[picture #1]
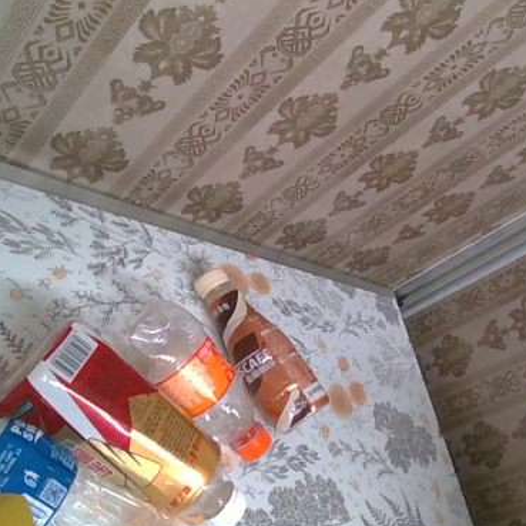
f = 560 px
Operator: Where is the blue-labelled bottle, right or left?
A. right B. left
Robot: B
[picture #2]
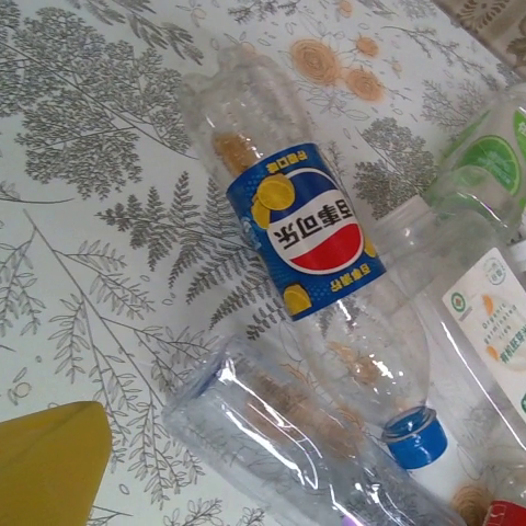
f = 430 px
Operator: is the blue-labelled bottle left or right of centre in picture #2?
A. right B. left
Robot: A
